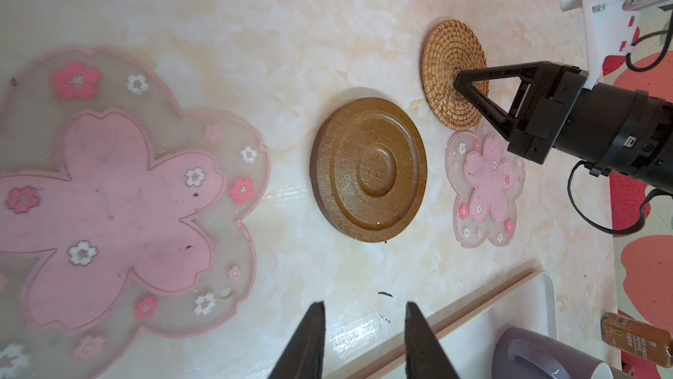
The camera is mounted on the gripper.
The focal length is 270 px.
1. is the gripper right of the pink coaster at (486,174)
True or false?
false
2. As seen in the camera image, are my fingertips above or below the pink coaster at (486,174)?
below
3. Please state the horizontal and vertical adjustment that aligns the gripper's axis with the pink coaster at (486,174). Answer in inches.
right: 5.6 inches, then down: 2.7 inches
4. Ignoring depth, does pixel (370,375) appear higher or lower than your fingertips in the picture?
lower
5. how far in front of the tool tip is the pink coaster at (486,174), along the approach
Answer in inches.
8.4 inches
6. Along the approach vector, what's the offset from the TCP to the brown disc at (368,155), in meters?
0.135 meters
